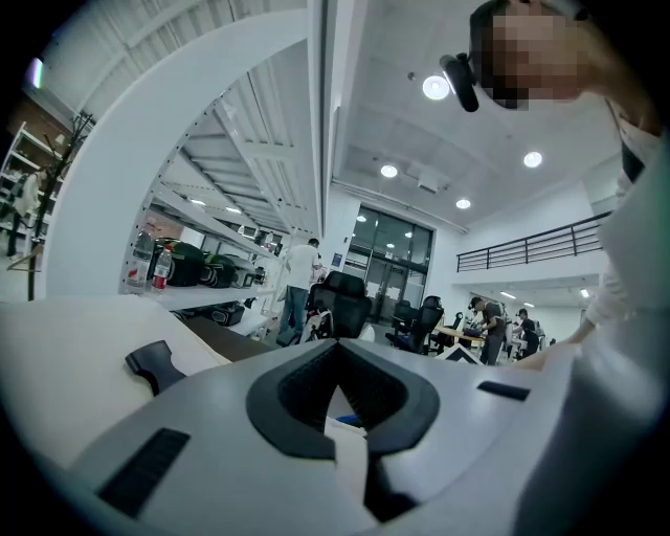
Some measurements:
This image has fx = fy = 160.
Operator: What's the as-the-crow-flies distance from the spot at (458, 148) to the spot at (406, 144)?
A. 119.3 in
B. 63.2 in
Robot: B.
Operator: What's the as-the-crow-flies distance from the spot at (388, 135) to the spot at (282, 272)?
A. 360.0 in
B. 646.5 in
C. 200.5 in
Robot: C.
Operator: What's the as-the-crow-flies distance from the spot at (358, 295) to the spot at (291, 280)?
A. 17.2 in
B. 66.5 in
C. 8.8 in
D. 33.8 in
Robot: B.
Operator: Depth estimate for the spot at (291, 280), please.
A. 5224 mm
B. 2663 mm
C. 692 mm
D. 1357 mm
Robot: B.
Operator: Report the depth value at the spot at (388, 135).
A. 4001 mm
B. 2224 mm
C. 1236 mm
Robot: A.
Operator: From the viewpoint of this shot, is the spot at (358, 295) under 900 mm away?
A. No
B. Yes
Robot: A.
